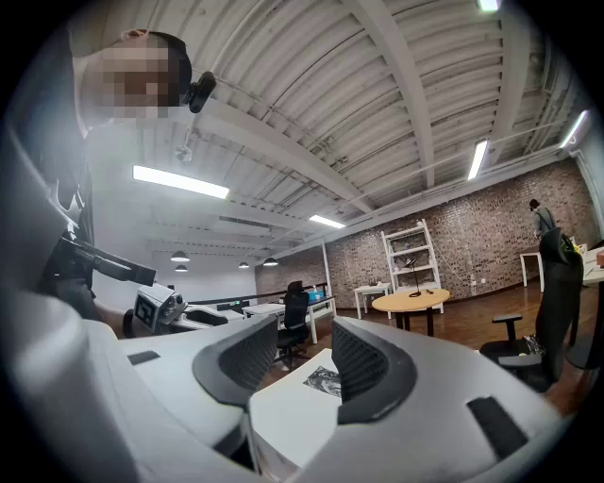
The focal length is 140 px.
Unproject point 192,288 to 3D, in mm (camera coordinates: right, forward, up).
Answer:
(-4693, 4889, -1886)

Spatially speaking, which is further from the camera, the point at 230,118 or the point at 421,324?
the point at 421,324

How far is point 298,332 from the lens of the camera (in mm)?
1758

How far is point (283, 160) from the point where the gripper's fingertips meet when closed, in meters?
1.92

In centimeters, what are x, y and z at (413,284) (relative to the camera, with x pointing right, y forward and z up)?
(274.9, 298.2, -103.9)

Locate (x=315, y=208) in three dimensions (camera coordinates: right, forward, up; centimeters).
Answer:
(30.5, 375.3, 92.1)

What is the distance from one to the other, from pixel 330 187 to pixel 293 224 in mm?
1881

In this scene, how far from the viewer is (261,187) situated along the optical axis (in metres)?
2.56

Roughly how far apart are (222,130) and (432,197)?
4.36 metres

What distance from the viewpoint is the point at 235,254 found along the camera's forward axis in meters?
6.16

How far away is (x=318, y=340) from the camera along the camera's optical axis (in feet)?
8.00

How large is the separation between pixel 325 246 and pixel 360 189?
2510 millimetres

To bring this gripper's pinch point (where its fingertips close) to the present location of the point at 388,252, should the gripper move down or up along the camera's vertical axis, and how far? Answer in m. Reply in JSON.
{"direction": "down", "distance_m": 0.169}

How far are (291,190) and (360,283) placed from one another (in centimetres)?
324.7

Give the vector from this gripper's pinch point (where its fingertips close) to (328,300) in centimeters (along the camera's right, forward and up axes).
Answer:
(51.5, 270.1, -113.8)

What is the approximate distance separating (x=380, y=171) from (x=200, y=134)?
3.05 m

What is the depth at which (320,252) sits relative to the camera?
5181mm

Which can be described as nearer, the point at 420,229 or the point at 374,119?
the point at 374,119

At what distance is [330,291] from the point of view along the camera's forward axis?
4657 millimetres

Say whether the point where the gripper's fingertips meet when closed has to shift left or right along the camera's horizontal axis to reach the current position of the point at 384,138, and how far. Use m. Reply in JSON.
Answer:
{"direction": "right", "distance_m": 1.230}

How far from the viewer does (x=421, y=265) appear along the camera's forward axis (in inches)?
114.44

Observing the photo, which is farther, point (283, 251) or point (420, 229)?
point (283, 251)

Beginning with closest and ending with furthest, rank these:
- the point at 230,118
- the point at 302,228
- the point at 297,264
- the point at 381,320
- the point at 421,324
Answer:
the point at 230,118 < the point at 421,324 < the point at 381,320 < the point at 302,228 < the point at 297,264

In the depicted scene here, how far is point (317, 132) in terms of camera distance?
1619 millimetres

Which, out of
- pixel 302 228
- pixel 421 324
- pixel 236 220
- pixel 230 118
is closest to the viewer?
pixel 230 118

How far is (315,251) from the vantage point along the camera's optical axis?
5338mm

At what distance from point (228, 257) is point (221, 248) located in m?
0.69
